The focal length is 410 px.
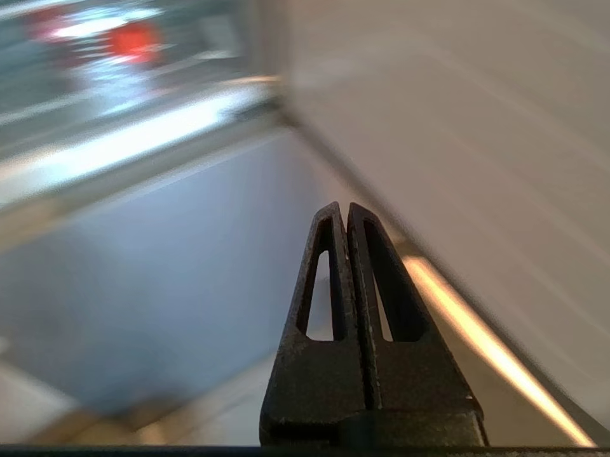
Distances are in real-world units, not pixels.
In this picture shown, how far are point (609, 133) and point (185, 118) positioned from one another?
0.53 metres

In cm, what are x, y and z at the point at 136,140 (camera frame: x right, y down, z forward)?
(-24.1, -12.7, 58.8)

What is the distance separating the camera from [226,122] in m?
0.64

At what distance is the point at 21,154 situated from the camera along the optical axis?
54.1cm

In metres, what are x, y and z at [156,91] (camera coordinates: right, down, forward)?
(-0.220, -0.204, 0.607)

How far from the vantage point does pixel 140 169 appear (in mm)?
588

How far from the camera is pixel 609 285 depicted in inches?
9.96

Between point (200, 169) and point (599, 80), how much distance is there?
0.50m

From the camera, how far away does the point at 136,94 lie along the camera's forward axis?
0.60 meters

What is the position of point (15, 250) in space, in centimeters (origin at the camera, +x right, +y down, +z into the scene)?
(-37.0, 2.8, 52.2)

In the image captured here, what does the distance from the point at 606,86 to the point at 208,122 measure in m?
0.53

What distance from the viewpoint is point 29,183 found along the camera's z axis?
544 millimetres

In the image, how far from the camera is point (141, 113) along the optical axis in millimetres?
589

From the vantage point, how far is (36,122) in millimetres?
553

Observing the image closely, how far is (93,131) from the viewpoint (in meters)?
0.57

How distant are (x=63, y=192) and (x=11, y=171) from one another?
6.4cm
